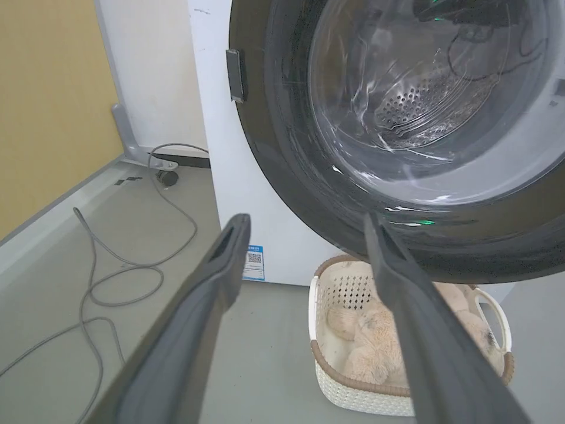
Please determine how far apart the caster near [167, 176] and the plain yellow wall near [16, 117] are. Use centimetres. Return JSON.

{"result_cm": 41.9}

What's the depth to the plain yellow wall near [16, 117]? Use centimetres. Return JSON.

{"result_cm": 71.4}

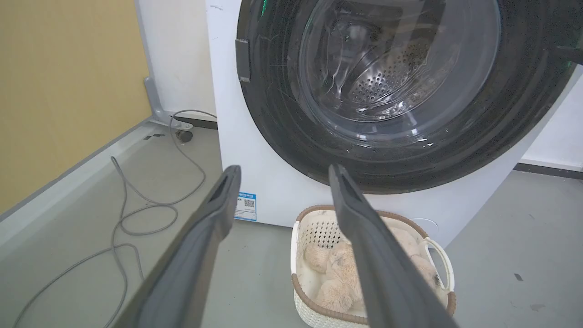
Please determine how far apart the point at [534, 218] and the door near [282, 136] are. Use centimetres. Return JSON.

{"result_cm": 98.9}

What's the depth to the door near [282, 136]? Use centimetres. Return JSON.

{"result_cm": 42.1}

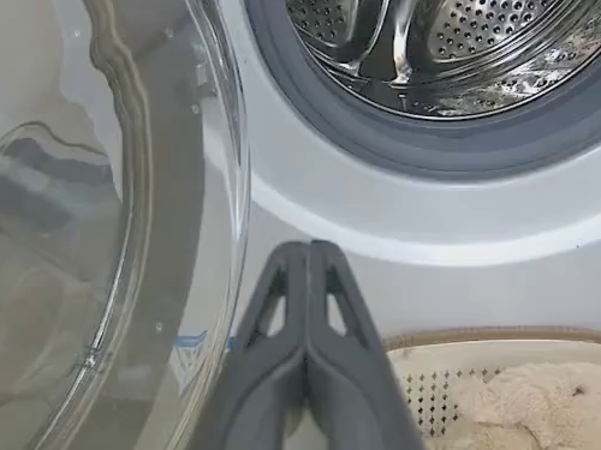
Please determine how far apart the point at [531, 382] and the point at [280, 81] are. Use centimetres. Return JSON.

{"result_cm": 34.1}

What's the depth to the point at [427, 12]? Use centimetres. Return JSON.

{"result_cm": 77.7}

